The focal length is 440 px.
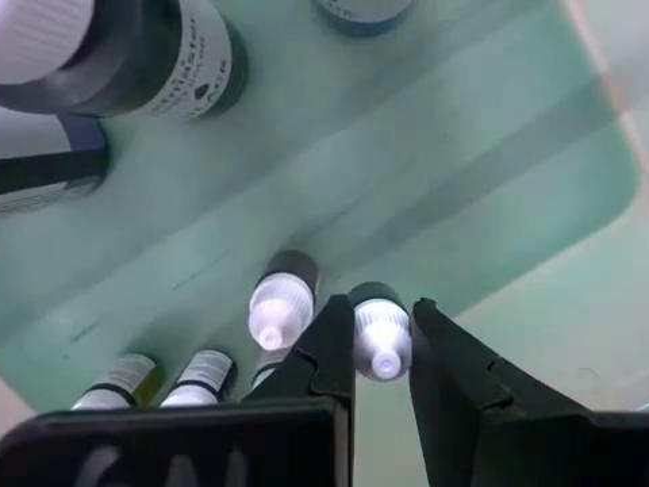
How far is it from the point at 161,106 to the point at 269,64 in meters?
0.06

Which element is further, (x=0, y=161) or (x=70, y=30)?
(x=0, y=161)

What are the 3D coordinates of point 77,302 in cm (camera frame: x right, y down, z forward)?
(-8.8, 2.1, 16.1)

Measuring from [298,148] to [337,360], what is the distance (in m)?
0.09

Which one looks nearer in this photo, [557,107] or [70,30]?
[70,30]

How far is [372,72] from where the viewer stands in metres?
0.14

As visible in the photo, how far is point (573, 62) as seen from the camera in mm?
132

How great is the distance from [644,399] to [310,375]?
16.2 centimetres

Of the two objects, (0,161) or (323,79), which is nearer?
(0,161)

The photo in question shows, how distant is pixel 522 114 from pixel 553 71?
1.6 cm

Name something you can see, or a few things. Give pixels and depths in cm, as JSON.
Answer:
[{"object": "white cap", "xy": [380, 337], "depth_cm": 8.9}, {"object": "tray", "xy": [461, 161], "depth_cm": 14.2}]

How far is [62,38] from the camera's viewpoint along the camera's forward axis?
0.194ft

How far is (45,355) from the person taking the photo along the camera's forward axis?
16.7 cm

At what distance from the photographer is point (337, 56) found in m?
0.14

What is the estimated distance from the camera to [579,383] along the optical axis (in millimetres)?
159

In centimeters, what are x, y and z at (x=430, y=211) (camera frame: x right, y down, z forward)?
(3.6, -1.1, 14.7)

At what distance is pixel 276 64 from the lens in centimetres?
13.8

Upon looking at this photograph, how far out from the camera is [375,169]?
5.68 inches
